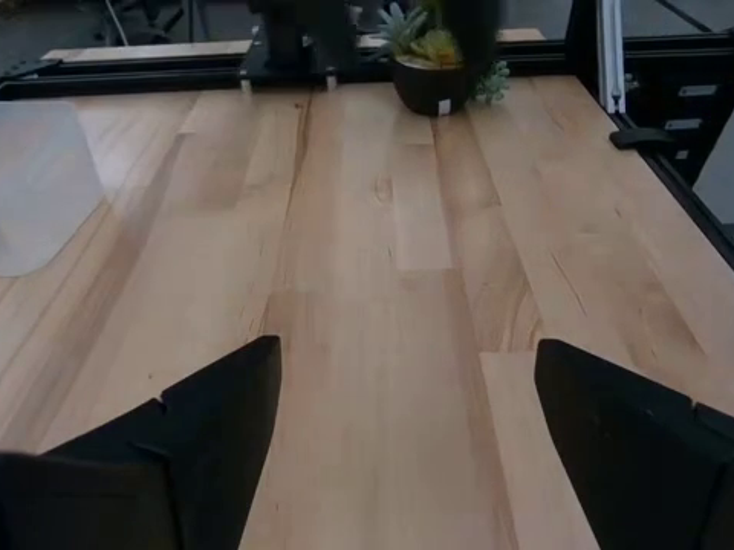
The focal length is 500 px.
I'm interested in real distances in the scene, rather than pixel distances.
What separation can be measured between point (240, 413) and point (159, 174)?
47.3 cm

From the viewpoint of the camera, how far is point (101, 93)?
658 mm

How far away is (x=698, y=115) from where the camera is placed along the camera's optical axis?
683 millimetres

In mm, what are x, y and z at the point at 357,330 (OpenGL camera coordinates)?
(-7, -38, -337)

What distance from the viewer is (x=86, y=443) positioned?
0.062m

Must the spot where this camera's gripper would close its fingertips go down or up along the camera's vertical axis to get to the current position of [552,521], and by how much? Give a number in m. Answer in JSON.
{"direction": "down", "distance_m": 0.102}

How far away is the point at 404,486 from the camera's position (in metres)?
0.256

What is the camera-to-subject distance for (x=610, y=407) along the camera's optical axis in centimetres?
7.8

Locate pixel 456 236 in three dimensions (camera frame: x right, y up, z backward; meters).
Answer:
(0.074, 0.032, -0.409)

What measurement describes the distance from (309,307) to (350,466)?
123mm

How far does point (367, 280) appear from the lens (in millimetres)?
373

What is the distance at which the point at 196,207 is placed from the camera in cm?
45.2

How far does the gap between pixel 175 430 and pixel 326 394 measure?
0.240 metres

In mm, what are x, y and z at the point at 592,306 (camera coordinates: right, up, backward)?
(159, -22, -345)

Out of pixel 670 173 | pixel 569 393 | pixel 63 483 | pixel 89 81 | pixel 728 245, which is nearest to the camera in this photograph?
pixel 63 483

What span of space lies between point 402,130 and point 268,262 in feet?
0.805

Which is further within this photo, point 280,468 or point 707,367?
point 707,367

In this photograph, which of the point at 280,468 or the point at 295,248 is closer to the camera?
the point at 280,468

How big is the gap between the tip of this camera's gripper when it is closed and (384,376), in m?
0.204

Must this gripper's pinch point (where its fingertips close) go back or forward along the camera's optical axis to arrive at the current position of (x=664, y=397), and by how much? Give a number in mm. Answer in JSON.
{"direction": "back", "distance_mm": 34}

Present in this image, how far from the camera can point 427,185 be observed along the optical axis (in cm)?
46.5

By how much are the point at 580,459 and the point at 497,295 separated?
0.274 m

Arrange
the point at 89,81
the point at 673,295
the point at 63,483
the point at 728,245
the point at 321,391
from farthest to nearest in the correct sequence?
the point at 89,81, the point at 728,245, the point at 673,295, the point at 321,391, the point at 63,483

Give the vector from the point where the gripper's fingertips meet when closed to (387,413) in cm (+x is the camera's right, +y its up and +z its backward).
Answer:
(0.1, -6.1, -18.0)

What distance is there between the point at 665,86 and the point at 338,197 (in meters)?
0.509

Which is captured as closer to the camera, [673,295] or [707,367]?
[707,367]

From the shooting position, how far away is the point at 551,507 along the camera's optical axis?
24.5cm
